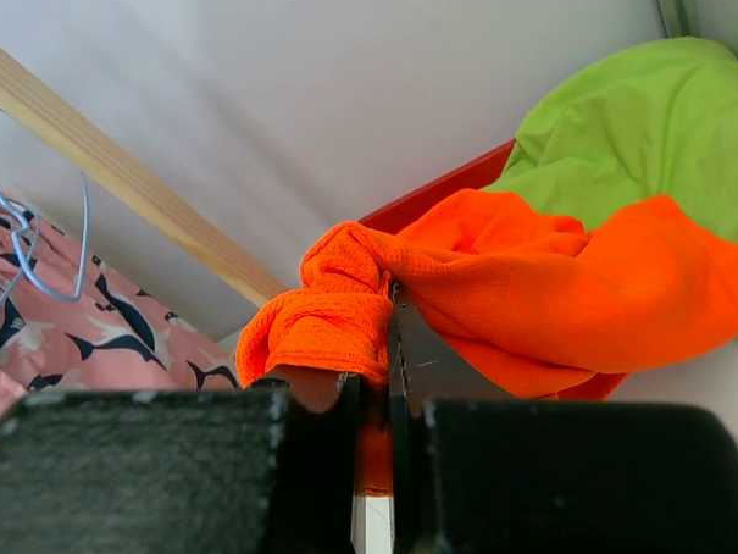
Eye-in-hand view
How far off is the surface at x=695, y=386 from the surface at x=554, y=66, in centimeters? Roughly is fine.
43 cm

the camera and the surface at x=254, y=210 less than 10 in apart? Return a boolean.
False

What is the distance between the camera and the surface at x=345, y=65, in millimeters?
586 mm

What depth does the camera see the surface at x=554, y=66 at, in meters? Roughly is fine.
0.60 m

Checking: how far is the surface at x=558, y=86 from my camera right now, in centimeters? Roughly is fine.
62 cm

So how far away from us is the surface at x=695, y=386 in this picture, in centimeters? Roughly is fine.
35 cm

